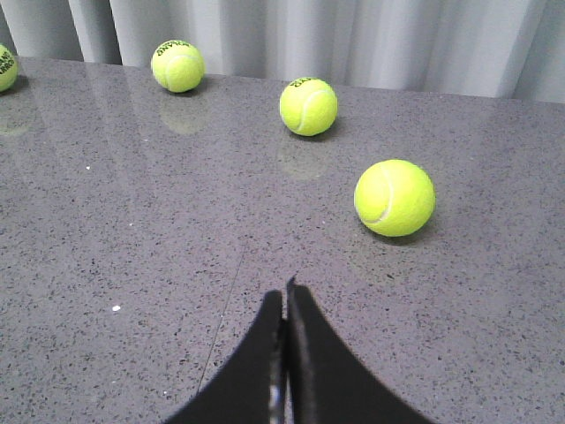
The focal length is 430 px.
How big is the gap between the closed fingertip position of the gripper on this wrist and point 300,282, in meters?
0.23

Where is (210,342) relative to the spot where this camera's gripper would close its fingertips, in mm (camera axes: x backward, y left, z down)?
(-186, 51, 66)

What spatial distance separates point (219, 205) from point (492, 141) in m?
0.34

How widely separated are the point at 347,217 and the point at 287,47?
0.34m

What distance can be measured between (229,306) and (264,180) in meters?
0.16

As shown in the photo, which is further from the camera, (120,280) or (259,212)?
(259,212)

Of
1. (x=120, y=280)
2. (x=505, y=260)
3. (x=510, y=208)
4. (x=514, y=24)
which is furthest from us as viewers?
(x=514, y=24)

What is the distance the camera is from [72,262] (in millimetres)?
358

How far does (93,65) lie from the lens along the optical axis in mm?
671

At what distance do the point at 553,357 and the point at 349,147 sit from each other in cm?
28.9

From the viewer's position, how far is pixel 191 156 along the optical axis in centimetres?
48.4

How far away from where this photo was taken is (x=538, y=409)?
0.892ft

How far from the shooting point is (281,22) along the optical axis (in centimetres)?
62.1

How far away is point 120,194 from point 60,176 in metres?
0.08

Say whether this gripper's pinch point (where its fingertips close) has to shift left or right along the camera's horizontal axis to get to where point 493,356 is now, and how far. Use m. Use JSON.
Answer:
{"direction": "right", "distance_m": 0.143}

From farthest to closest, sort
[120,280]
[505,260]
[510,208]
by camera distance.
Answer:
1. [510,208]
2. [505,260]
3. [120,280]

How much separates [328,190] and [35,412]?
29.9 cm

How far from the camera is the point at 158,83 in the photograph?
62.9 centimetres

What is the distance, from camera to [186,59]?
56.4cm

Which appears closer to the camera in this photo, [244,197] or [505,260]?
[505,260]

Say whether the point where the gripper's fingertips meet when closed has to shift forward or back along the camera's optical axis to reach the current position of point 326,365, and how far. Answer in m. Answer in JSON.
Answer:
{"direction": "back", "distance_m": 0.040}

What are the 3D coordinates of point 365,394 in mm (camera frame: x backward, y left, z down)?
(-68, -13, 30)

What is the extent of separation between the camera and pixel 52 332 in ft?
1.01

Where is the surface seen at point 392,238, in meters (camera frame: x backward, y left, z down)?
(-0.389, -0.101, 0.032)

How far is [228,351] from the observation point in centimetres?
29.8

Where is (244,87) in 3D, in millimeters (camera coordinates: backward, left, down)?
(-625, 51, -163)

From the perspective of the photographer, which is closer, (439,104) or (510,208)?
(510,208)
